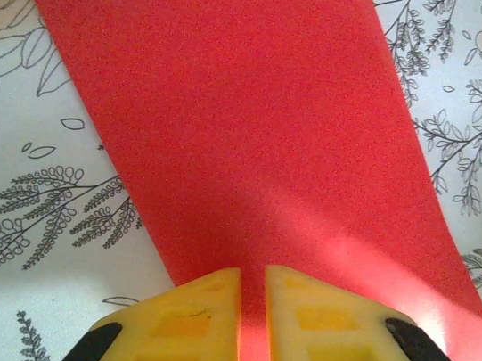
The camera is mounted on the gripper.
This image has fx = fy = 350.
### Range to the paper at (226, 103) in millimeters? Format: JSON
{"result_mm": 103}

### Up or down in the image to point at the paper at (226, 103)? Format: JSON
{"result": "up"}

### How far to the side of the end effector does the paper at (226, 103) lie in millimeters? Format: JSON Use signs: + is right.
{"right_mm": -8}

